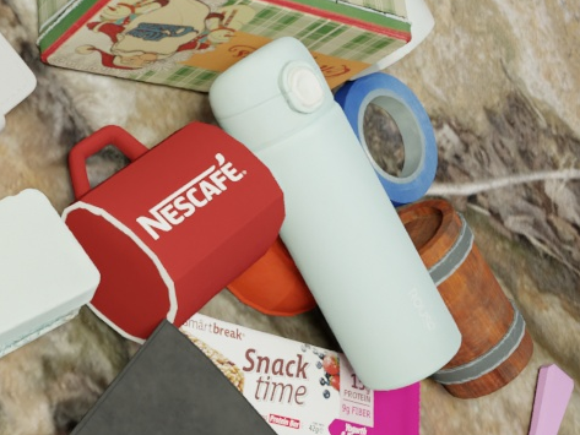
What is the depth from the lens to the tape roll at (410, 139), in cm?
78.3
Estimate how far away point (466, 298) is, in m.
0.71
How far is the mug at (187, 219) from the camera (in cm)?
62.1
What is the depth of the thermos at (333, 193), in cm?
64.6
